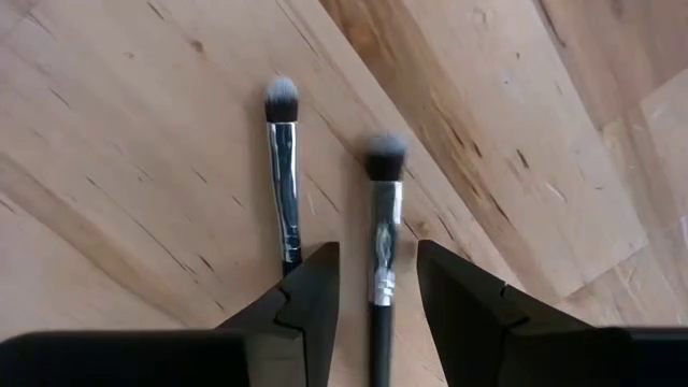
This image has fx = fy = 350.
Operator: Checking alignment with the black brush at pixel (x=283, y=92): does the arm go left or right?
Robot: Left
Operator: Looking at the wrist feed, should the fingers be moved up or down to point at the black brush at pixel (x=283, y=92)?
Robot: Up
